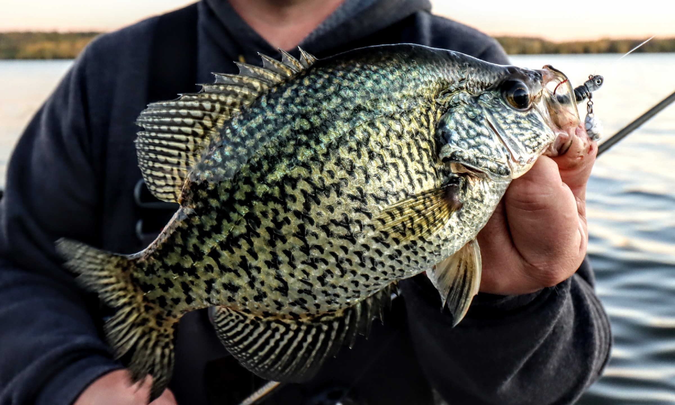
how far away is the fishing jig at (x=590, y=115) from pixel (x=437, y=113)
Answer in centimeters.
The vector from pixel (x=437, y=113) to the fishing jig at (x=590, y=115) has a length of 11.0 centimeters.
Let me know the depth of the fishing jig. Answer in centimeters.
The photo places the fishing jig at a depth of 48.3 centimeters.
depth of pixel (x=545, y=163)
Answer in centimeters.
From the lens, pixel (x=545, y=163) is about 46.3 centimeters away.
How far is pixel (x=151, y=295) from me, looking through this camera (centimeters)?
The camera is separated from pixel (x=151, y=295) by 44.6 centimeters.
If I'm looking through this camera, how far away is pixel (x=356, y=213) (centimeters)?
From the lens, pixel (x=356, y=213) is about 41.2 centimeters away.
